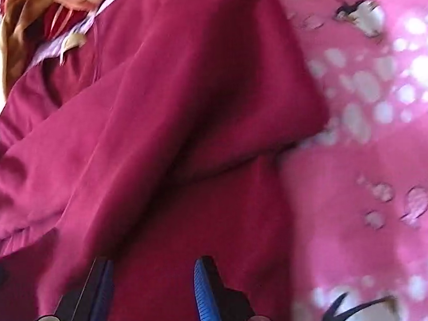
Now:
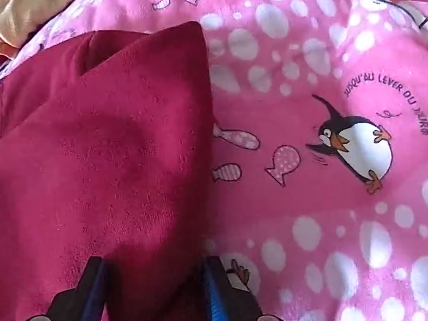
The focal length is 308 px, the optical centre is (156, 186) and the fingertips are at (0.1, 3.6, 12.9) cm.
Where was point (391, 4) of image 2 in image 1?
out of view
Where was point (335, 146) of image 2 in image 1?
[347, 18]
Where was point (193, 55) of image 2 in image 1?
out of view
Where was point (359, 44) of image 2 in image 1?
out of view
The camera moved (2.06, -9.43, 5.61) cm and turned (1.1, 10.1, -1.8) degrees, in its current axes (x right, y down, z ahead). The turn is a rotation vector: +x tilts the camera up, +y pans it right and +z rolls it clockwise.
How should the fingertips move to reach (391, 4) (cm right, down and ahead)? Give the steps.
Match in image 1: out of view, so can't triangulate
Depth ≈ 11.3 cm
Right of the camera ≈ 13.4 cm
Down from the camera ≈ -10.4 cm
From the fingertips = (right, down, depth) - fingertips = (13.4, -10.4, 11.3) - (0.1, 3.6, 12.9) = (13.3, -14.0, -1.6) cm
Between the fingers? no
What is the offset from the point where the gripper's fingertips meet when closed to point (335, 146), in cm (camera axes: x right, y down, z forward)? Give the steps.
Match in image 1: (347, 18)
Lens distortion: too large to triangulate
Depth ≈ 13.6 cm
Right of the camera ≈ 9.1 cm
Down from the camera ≈ -2.0 cm
From the fingertips = (right, down, depth) - fingertips = (9.1, -2.0, 13.6) - (0.1, 3.6, 12.9) = (9.0, -5.6, 0.7) cm
Between the fingers? no
